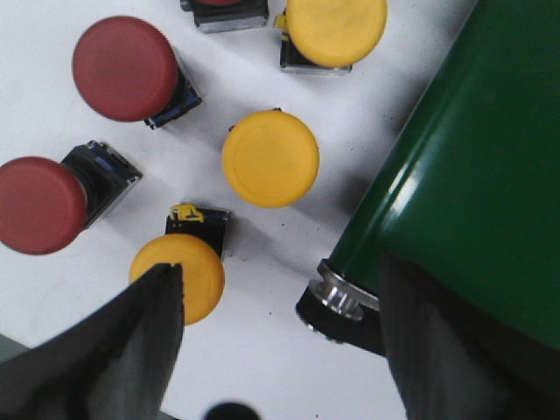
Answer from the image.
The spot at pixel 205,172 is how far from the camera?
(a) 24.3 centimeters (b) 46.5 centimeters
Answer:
a
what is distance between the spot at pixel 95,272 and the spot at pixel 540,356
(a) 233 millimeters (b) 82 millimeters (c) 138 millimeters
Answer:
a
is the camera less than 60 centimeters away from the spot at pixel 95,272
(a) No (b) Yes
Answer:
b
